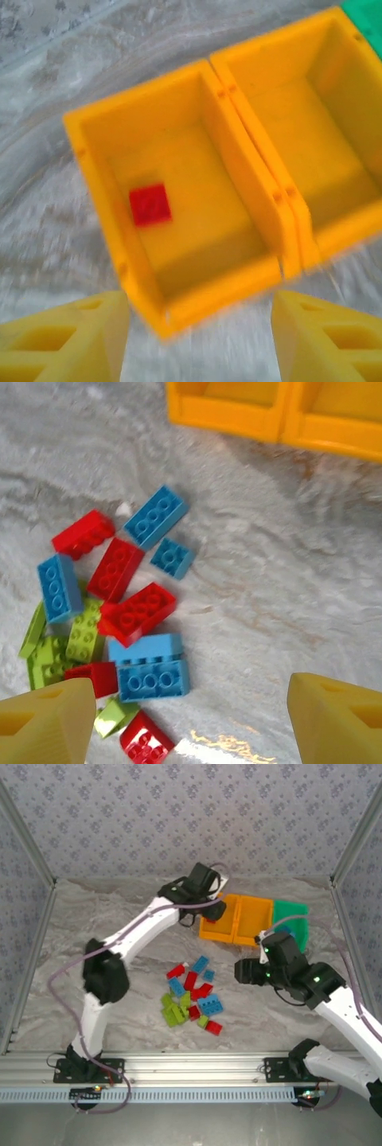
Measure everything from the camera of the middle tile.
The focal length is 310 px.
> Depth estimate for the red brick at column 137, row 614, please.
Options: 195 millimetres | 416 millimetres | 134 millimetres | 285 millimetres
285 millimetres
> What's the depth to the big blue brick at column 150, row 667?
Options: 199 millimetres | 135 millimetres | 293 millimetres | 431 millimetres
293 millimetres
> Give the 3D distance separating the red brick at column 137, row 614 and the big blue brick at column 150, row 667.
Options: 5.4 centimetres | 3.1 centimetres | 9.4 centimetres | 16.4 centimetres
5.4 centimetres
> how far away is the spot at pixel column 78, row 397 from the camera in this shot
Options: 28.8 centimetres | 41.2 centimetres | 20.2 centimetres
41.2 centimetres
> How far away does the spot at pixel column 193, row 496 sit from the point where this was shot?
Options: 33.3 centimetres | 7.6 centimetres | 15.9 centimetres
33.3 centimetres
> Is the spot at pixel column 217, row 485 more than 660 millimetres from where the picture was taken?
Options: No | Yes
No
